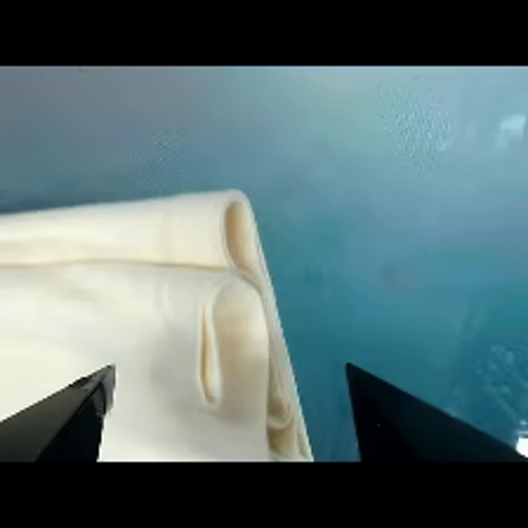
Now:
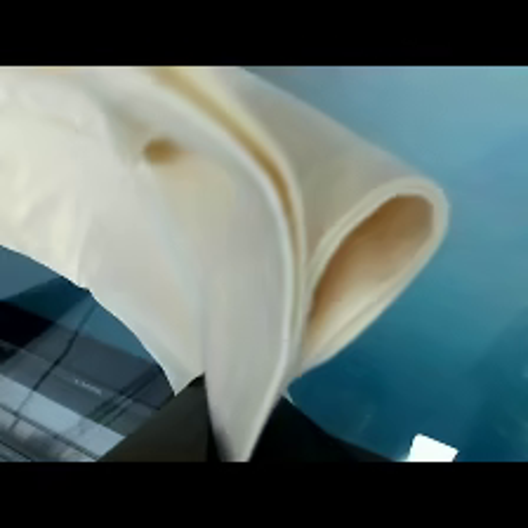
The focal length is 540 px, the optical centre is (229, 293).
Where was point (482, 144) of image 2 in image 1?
[296, 273]
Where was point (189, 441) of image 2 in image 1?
on the gripper
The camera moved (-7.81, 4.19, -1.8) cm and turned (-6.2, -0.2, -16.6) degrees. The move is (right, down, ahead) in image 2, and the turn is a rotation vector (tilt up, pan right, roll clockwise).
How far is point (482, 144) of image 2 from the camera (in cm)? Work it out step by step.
In image 1: (296, 273)
Lens distortion: small
Without the rotation = (296, 273) rotated by (6.2, 0.2, 16.6) degrees = (310, 235)
Disparity in x = 310 − 482 = -172 px
Pixels from centre = 310 − 229 = 81 px
Depth = (focal length × move right − pixels from centre × move ahead) ÷ disparity = (540 × (-7.81) − 81 × (-1.8)) ÷ (-172) = (-4217.4 − (-145.8)) ÷ (-172) = -4071.6 ÷ (-172) = 23.7 cm
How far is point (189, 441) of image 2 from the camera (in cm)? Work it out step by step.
In image 1: it moves with the camera, so can't triangulate
Depth by eye ≈ 13.4 cm
